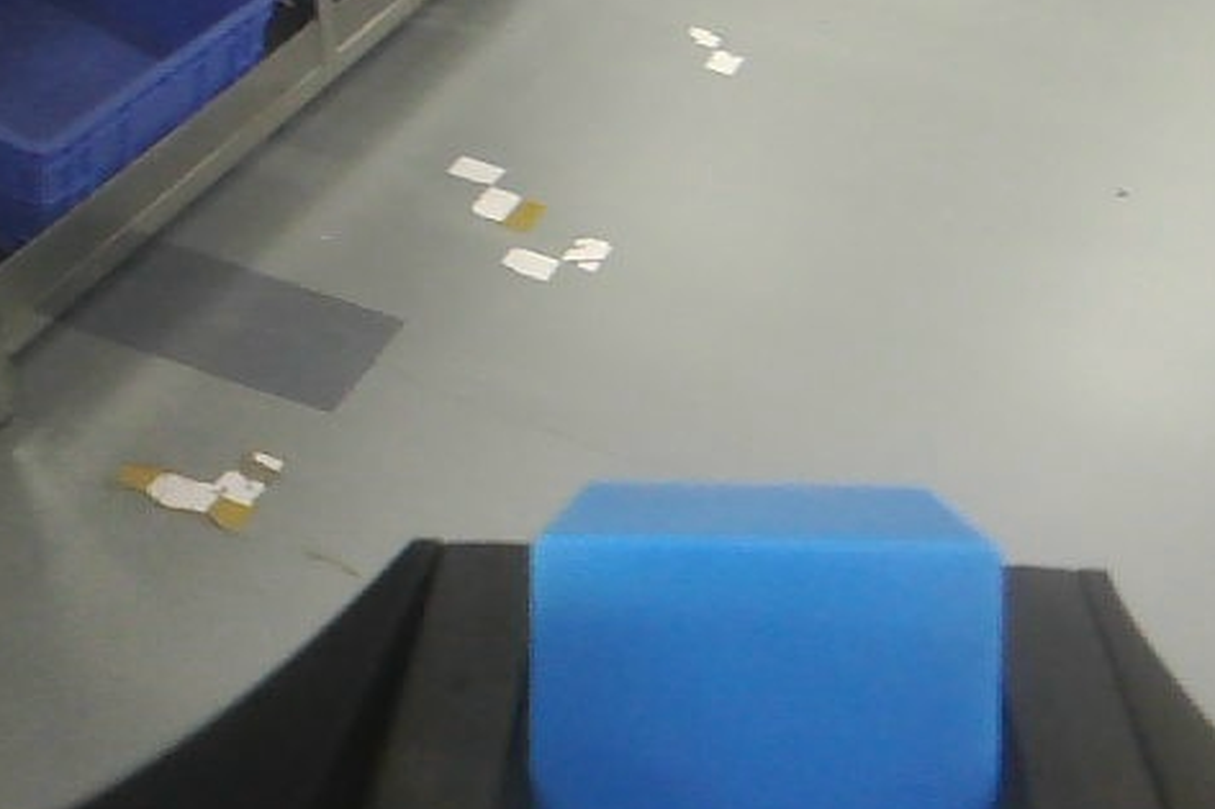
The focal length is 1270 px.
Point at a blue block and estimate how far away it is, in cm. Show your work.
Pixel: (766, 663)
Opposite edges: (533, 744), (997, 744)
Apparent span = 997 - 533 = 464 px
Real span: about 3.7 cm
Distance from the camera = focal length * real span / apparent span = 1270 * 3.7 / 464 = 10.1 cm
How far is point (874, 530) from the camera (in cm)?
10.4
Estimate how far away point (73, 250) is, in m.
1.34
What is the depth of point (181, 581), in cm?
121.8
